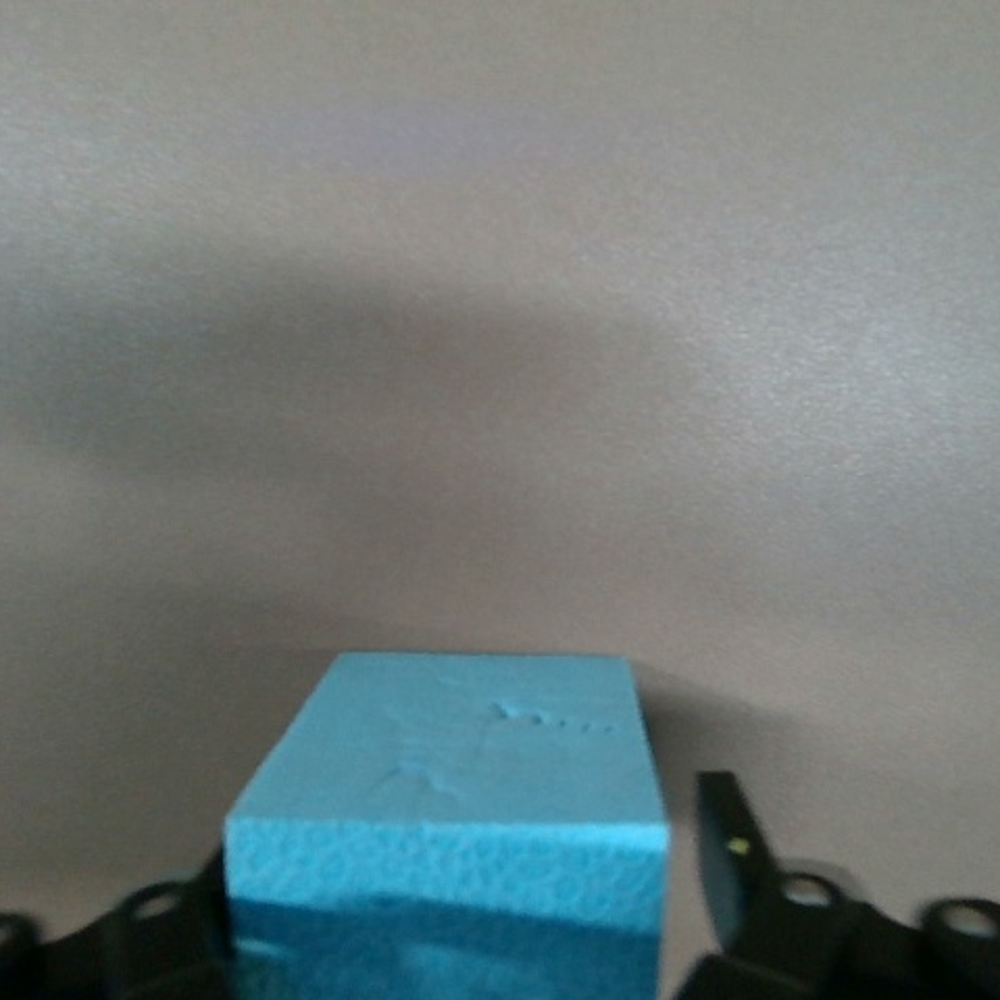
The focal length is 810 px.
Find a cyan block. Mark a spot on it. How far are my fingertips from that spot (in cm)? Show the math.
Where the fingertips would meet: at (505, 796), depth: about 16.4 cm
Cyan block: at (451, 834), depth: about 10.6 cm
Forward = object depth - fingertip depth = 10.6 - 16.4 = -5.8 cm
Right of the fingertips: about -0.3 cm
Down from the fingertips: about -1.6 cm
Total distance = sqrt(forward^2 + right^2 + down^2) = sqrt((-5.8)^2 + (-0.3)^2 + (-1.6)^2) = 6.0 cm
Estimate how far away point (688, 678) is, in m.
0.167
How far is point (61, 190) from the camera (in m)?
0.149
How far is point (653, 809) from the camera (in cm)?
11.2
